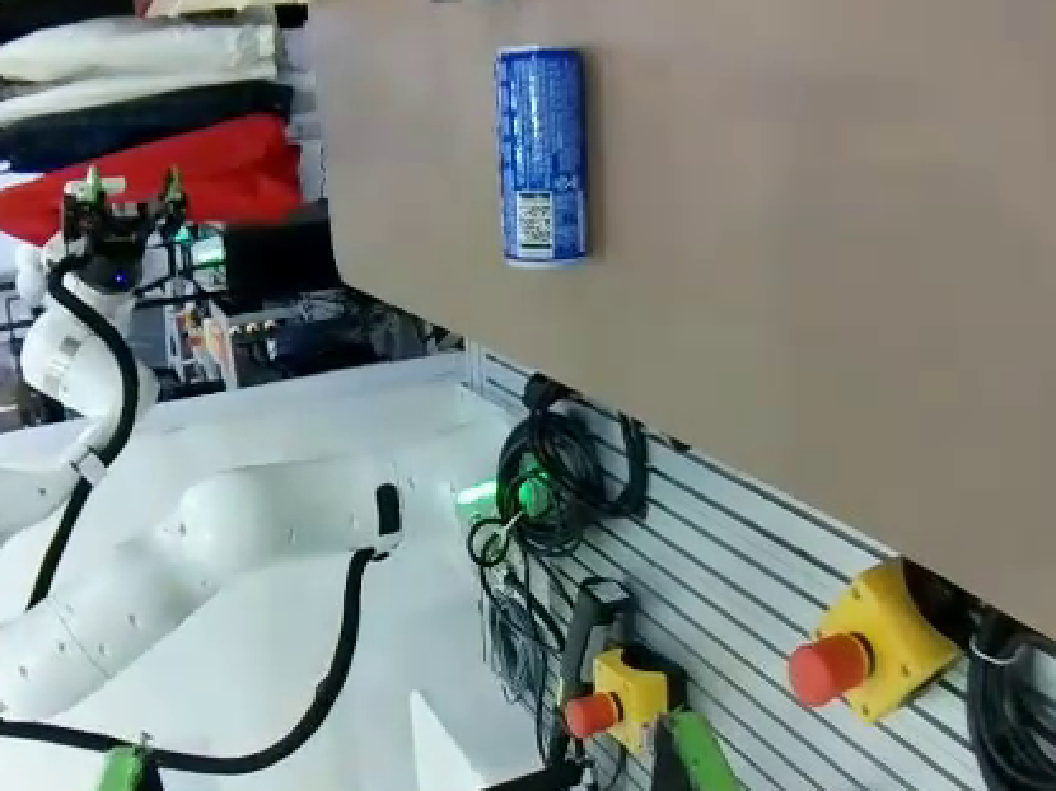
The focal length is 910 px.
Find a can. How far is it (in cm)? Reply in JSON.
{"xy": [540, 80], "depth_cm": 49.7}
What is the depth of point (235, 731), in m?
2.094
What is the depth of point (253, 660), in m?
2.081
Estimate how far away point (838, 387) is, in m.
0.381
